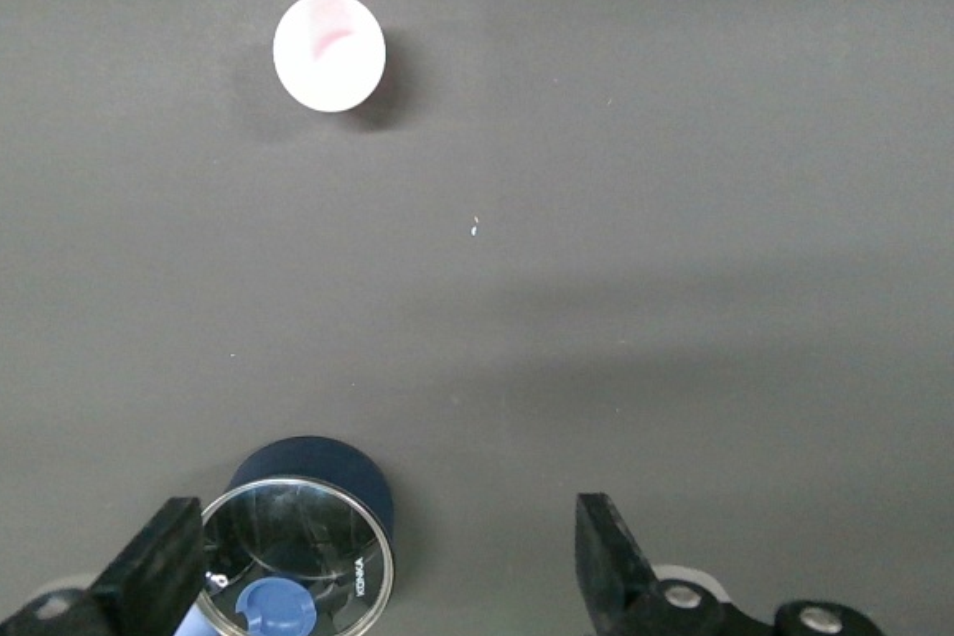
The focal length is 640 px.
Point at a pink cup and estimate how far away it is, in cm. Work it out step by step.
Location: (328, 50)
Opposite edges: (272, 52), (386, 52)
Size in pixels = 386 - 272 = 114 px
Actual size ≈ 7.7 cm
Depth = focal length * actual size / size in pixels = 640 * 7.7 / 114 = 43.2 cm
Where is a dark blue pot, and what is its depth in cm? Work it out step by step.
Location: (322, 475)
Opposite edges: (252, 453), (390, 496)
Size in pixels = sqrt((390 - 252)^2 + (496 - 453)^2) = 145 px
Actual size ≈ 13.2 cm
Depth = focal length * actual size / size in pixels = 640 * 13.2 / 145 = 58.3 cm
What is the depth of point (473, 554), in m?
0.61
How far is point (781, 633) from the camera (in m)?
0.10
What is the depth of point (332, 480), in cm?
53.4
